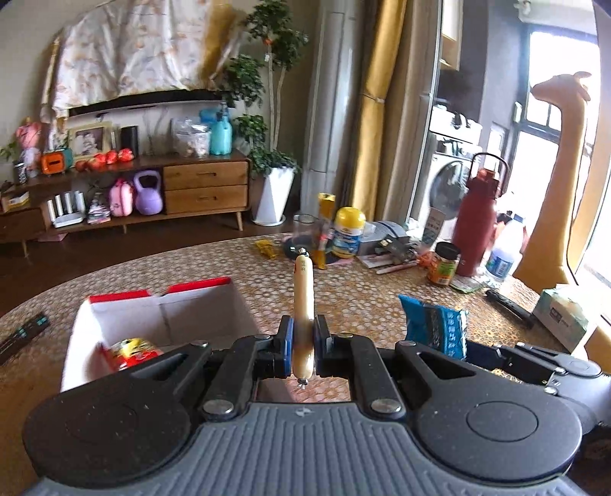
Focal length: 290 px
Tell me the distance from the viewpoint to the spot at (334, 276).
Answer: 588 mm
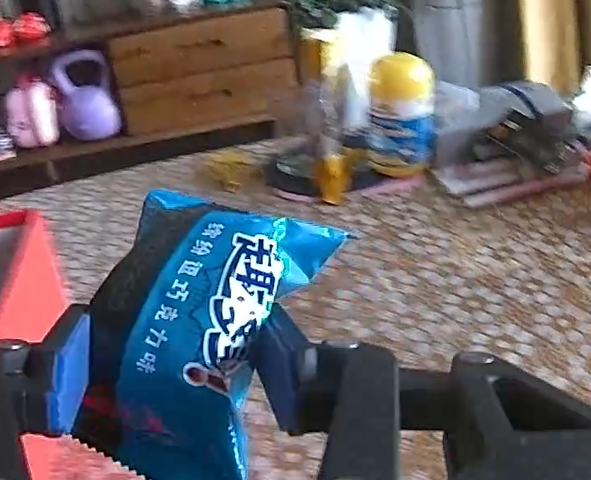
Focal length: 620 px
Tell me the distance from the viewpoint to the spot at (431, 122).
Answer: 579 mm
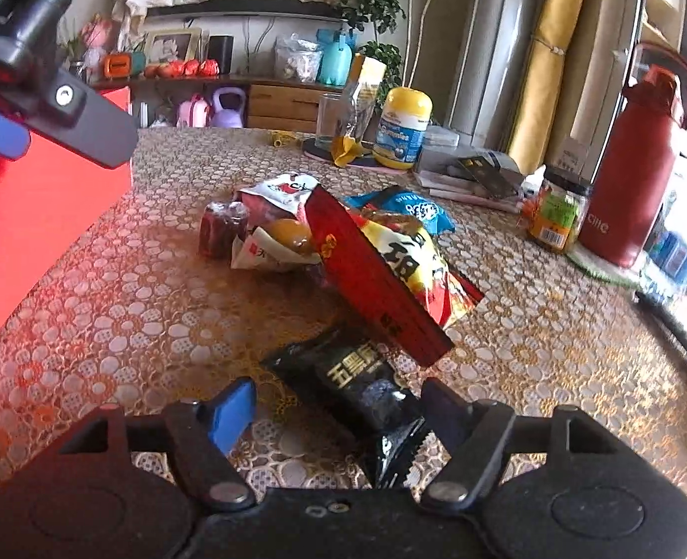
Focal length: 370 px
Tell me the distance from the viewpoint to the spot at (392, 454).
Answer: 118 mm
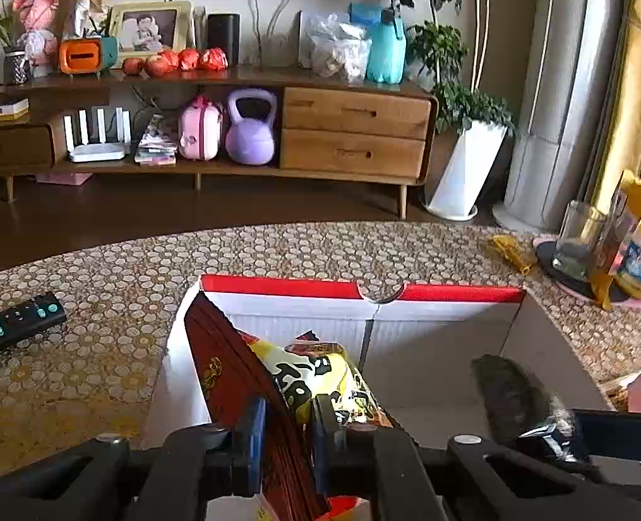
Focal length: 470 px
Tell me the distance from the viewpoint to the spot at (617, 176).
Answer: 1425 mm
